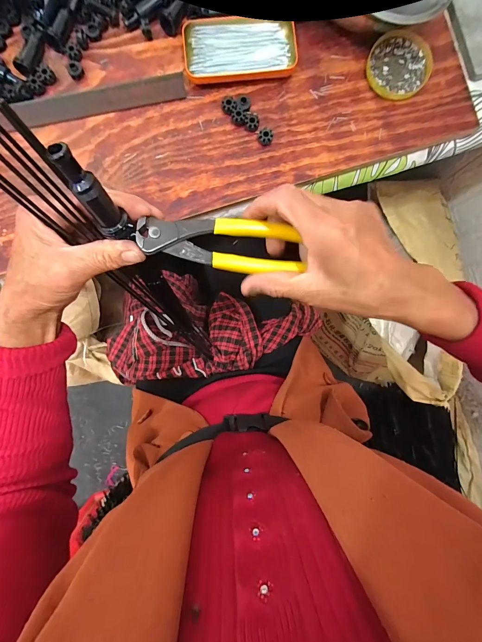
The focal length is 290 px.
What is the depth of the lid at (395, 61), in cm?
38.8
